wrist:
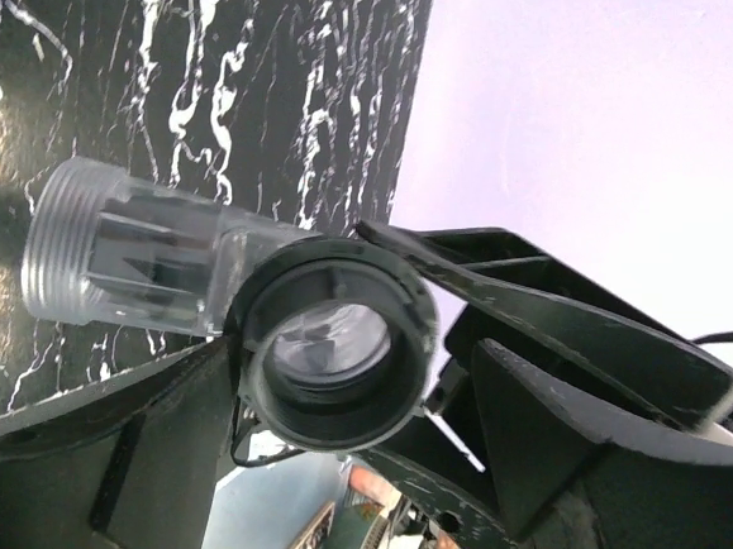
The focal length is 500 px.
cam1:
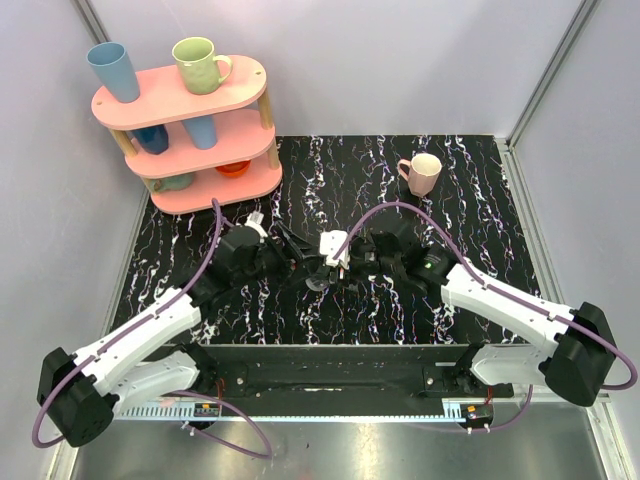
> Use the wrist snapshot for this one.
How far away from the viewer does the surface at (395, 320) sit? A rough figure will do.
15 centimeters
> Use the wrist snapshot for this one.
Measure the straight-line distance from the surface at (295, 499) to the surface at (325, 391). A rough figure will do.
60 centimeters
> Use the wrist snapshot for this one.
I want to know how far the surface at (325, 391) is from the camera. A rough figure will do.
17 centimeters
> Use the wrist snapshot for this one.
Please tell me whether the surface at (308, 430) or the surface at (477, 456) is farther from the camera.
the surface at (477, 456)
